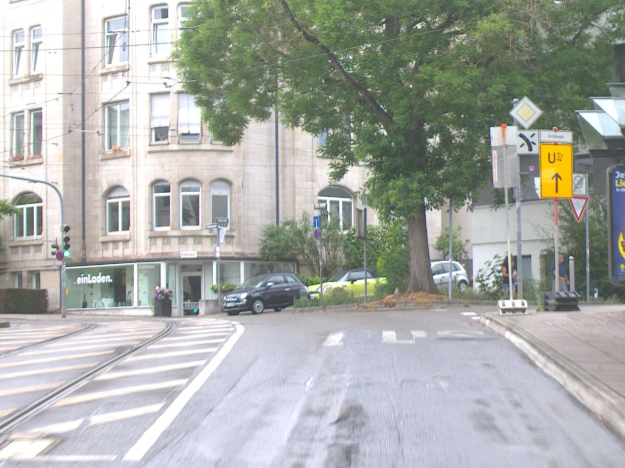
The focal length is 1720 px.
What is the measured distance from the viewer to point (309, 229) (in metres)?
71.2

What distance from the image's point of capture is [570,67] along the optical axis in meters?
49.4

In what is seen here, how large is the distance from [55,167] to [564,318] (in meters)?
45.9

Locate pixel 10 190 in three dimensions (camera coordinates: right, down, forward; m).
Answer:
(-13.35, -1.92, 76.77)

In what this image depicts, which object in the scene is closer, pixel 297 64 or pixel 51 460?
pixel 51 460

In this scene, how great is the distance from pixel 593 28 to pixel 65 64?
1258 inches

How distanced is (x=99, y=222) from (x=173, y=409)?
62.5 m

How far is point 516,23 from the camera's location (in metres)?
45.8

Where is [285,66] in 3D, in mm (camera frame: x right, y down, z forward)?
(-868, -5475, 56637)

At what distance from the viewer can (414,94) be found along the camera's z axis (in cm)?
4723

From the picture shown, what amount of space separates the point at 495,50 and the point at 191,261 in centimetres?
2768

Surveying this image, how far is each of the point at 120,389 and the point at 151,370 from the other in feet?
7.17

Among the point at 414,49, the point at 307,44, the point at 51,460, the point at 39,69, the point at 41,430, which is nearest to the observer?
the point at 51,460

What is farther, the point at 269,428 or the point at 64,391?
the point at 64,391

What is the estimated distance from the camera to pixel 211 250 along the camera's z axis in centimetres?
7212

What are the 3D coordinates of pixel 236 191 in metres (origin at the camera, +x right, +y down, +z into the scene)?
(-3.42, -1.91, 77.56)

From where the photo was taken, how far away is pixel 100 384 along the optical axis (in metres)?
16.6

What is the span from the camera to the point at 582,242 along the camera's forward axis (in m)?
51.2

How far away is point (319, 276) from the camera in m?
65.6

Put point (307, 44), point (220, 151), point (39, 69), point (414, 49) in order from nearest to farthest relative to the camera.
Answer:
point (414, 49), point (307, 44), point (220, 151), point (39, 69)

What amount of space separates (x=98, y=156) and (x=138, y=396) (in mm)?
61590

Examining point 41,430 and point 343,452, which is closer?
point 343,452

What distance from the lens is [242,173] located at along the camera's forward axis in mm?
72391
